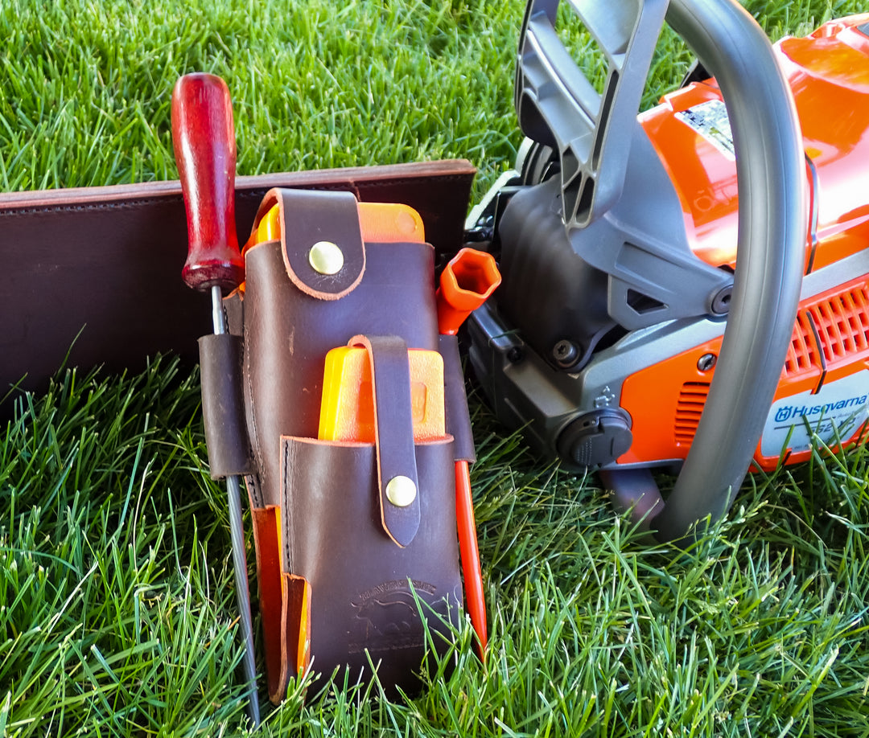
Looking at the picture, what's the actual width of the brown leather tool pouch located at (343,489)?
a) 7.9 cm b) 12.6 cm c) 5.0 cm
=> b
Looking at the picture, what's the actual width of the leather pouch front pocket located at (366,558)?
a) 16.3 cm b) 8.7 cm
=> b
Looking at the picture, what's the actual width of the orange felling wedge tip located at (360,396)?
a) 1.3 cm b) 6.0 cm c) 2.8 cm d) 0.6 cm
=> b
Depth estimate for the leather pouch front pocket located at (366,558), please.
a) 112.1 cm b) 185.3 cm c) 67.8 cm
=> c
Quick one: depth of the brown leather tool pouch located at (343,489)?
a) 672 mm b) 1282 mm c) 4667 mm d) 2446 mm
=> a
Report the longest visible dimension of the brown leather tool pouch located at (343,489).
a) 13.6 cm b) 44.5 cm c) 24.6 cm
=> c
